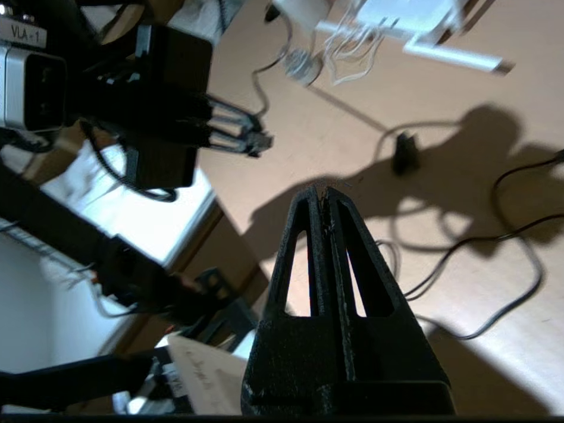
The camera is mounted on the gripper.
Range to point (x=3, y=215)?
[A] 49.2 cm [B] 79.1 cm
[A] 49.2 cm
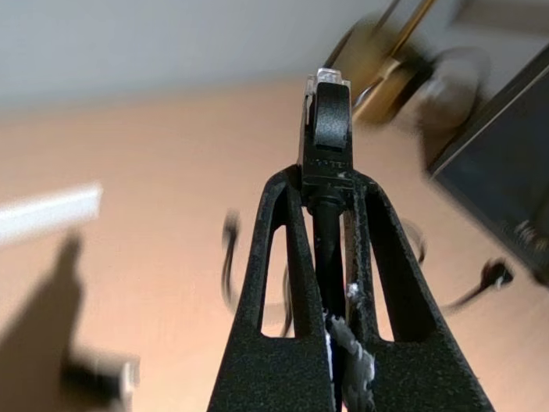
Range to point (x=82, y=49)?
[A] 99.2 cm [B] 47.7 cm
[B] 47.7 cm
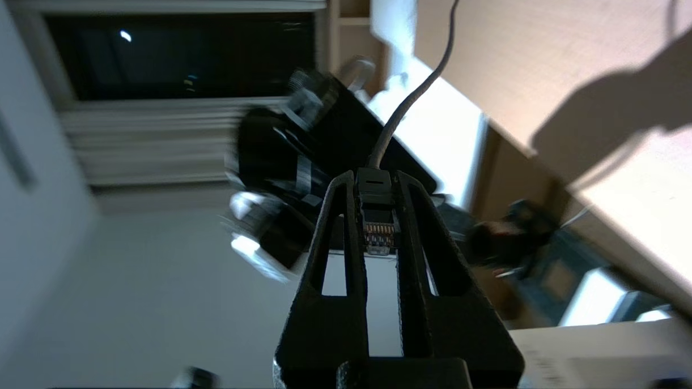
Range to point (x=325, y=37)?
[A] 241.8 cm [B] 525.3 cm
[A] 241.8 cm
